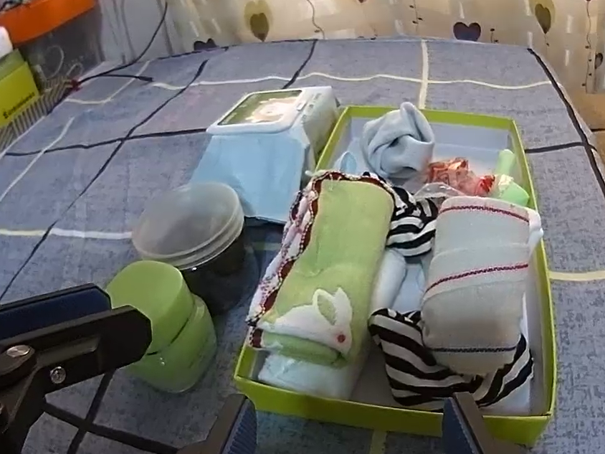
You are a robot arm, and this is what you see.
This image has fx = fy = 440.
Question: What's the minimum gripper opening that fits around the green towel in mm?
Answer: About 50 mm.

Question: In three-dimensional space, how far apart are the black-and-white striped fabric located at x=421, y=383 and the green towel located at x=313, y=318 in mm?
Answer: About 58 mm.

